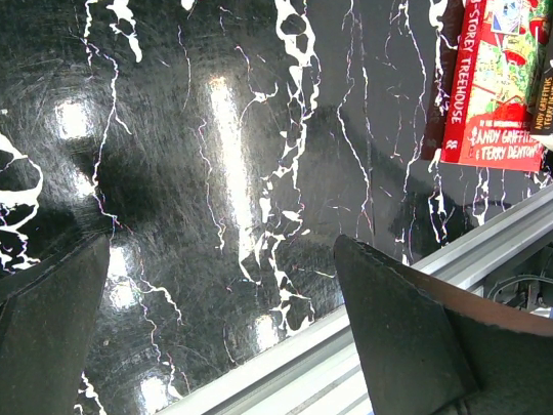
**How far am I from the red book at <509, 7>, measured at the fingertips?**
The gap is 0.289 meters.

